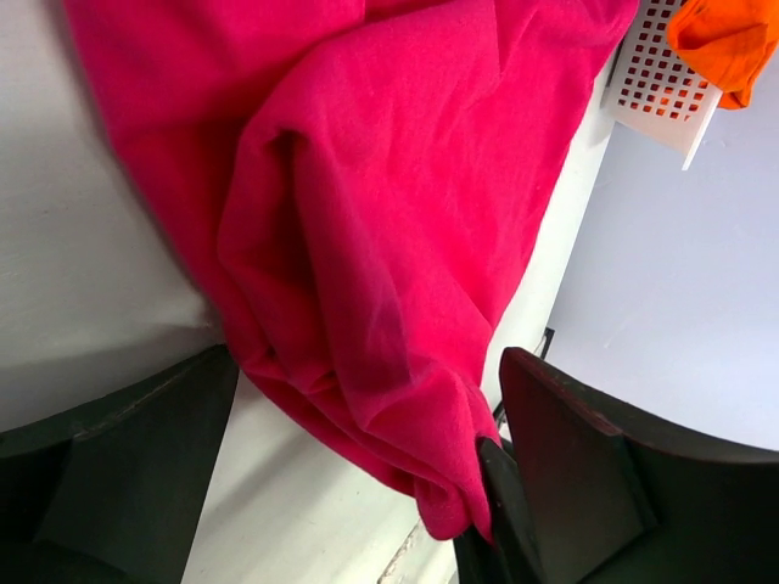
Prompt: left or right for the orange cloth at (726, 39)
Response: Right.

Prompt: Going 20 centimeters along the direction the fingers point: short of the orange cloth still?
Response: Yes.

